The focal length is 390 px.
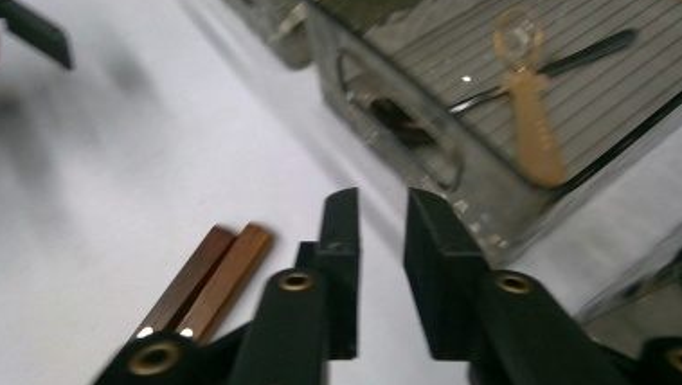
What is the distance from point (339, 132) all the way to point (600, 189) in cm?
14.3

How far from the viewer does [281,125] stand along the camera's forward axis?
0.802 feet

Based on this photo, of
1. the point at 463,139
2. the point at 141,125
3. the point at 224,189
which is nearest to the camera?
the point at 463,139

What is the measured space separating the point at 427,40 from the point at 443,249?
227 millimetres

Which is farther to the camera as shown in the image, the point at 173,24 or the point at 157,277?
the point at 173,24

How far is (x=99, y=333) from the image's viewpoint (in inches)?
7.56

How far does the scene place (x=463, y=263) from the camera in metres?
0.073

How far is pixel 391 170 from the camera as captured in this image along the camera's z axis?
21.7 cm

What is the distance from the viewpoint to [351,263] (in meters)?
0.074

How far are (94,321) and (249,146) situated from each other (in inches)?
4.82

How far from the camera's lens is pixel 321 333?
0.188 feet

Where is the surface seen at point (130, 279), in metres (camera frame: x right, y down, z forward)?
(-0.110, 0.046, 0.205)

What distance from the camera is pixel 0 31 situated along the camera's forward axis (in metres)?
0.337

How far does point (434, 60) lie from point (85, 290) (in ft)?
0.806

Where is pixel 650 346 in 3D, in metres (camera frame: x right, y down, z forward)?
(0.045, 0.022, 0.057)

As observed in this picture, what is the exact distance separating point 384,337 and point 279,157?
0.384 ft

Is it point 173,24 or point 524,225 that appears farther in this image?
point 173,24

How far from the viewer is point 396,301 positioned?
0.182 metres

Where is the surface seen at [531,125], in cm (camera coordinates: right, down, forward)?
(10.8, -3.8, 22.0)

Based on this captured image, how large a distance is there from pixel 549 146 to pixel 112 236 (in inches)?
9.71

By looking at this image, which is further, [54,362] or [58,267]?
[58,267]

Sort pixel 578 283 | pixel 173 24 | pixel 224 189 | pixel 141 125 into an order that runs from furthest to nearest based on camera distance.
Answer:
pixel 173 24, pixel 141 125, pixel 224 189, pixel 578 283

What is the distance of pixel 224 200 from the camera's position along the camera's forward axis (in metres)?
0.222
